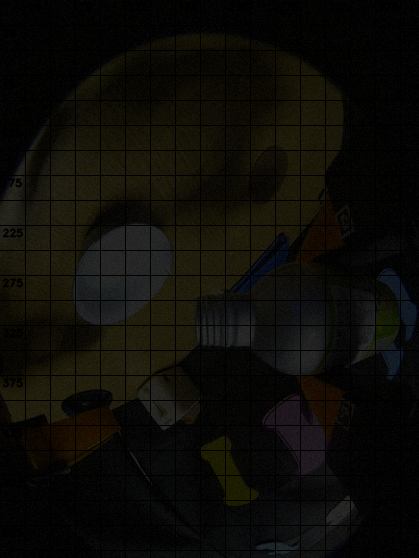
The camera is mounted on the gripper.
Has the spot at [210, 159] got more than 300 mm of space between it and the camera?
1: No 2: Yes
1

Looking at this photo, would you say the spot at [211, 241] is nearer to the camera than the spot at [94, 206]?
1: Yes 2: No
2

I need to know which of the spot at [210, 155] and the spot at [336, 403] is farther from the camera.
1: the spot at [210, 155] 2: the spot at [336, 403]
1

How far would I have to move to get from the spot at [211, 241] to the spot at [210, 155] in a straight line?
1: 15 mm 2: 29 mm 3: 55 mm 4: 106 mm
4

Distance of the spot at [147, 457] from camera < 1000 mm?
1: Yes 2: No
1

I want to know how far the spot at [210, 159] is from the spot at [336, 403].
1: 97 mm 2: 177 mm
2

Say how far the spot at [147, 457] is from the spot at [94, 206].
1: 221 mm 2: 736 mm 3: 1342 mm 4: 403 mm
2

